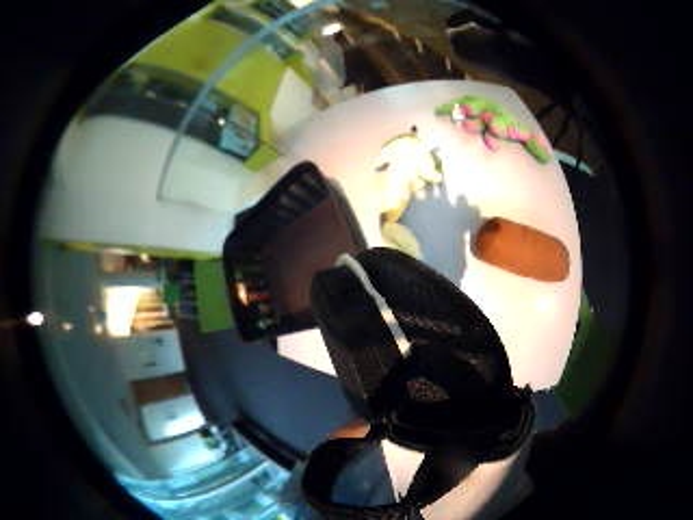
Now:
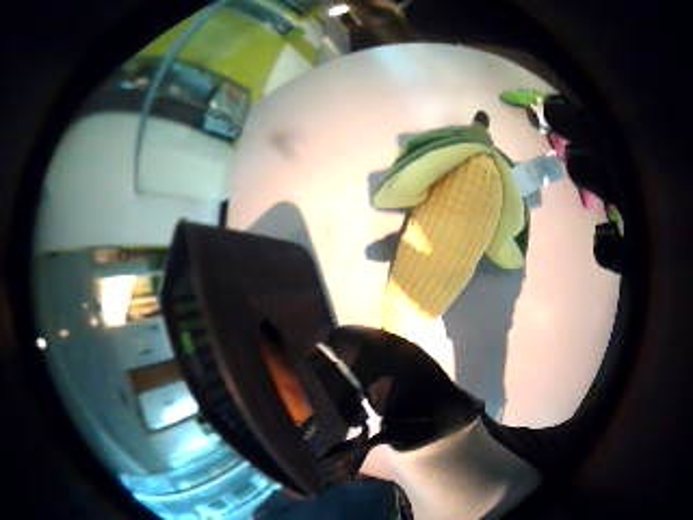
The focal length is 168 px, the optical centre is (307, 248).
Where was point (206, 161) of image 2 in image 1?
[222, 176]
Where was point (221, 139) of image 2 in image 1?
[236, 157]
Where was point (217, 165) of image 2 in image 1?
[231, 180]
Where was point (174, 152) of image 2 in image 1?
[193, 166]
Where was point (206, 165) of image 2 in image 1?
[222, 180]
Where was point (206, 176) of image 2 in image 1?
[222, 189]
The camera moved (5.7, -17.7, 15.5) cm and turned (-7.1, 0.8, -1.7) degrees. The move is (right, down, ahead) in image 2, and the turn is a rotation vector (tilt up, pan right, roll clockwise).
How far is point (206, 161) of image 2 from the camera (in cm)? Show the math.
Same point in image 1: (222, 176)
Lens distortion: too large to triangulate
Estimated depth ≈ 145.7 cm
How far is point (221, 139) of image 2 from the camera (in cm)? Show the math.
Same point in image 1: (236, 157)
Lens distortion: too large to triangulate
Estimated depth ≈ 153.4 cm
